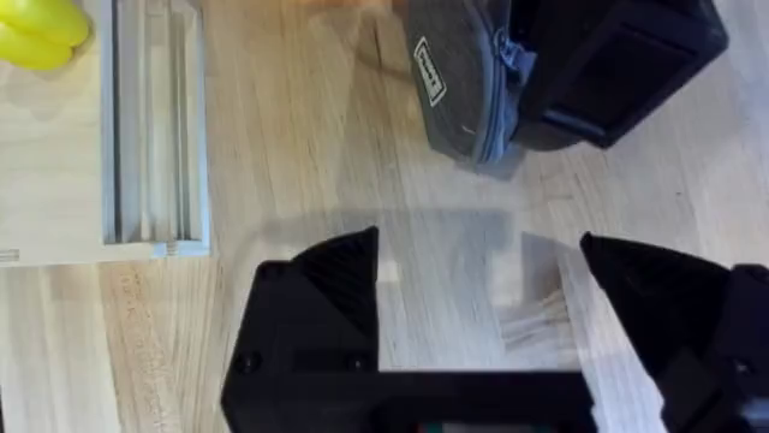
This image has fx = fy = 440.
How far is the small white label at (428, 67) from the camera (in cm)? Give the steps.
Actual size ~ 4.1 cm
Endpoints: (419, 40), (439, 99)
Size in the image = sqrt((439 - 419)**2 + (99 - 40)**2) = 62 px
Distance from the camera = focal length * actual size / size in the image = 440 * 4.1 / 62 = 29.1 cm
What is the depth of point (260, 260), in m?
0.31
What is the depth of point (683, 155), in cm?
29.2
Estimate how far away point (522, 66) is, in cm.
22.3
